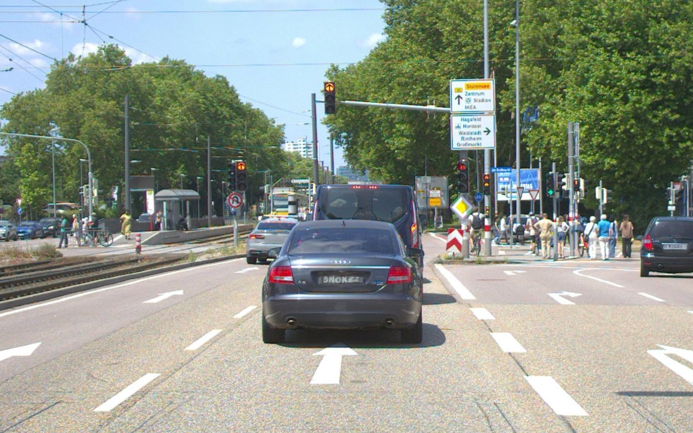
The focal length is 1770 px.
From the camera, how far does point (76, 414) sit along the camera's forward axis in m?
13.3

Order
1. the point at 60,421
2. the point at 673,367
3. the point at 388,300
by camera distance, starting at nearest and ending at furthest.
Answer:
the point at 60,421
the point at 673,367
the point at 388,300

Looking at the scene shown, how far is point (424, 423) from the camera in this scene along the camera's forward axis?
12.8m

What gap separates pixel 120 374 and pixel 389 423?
4.50 metres

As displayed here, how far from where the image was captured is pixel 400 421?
42.4ft

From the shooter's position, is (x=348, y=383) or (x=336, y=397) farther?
(x=348, y=383)

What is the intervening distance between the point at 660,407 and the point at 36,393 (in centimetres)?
516

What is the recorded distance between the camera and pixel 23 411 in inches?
532

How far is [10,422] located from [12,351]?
6.53 meters

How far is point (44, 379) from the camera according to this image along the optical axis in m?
16.1

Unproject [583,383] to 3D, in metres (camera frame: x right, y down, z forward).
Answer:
(2.13, 1.48, 15.75)

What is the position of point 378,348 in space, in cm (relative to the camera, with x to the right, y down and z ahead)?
(35, 145, 1946)

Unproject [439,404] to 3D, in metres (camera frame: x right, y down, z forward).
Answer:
(0.75, 1.50, 14.15)

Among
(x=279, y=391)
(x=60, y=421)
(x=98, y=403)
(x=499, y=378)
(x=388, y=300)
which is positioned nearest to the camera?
(x=60, y=421)

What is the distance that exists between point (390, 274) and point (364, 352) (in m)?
0.96

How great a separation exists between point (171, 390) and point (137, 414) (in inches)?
65.2

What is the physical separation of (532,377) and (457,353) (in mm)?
2649

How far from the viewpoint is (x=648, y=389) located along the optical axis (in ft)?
50.1

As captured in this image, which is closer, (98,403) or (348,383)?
(98,403)

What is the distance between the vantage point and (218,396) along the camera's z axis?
48.0 feet

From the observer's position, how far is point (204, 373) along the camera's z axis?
16.6 metres

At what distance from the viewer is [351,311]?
63.1ft

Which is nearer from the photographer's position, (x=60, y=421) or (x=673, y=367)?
(x=60, y=421)
